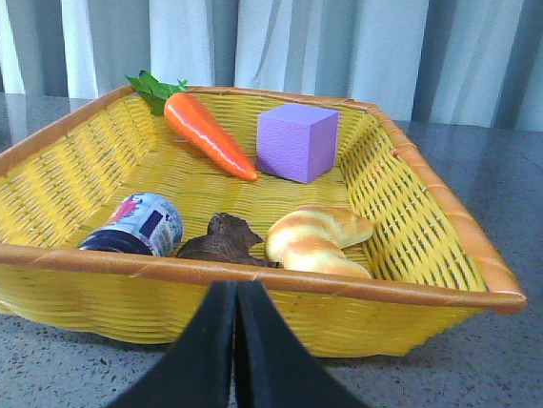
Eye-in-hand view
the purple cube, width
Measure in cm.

8.2 cm or so.

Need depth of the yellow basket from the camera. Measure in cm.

28.4 cm or so.

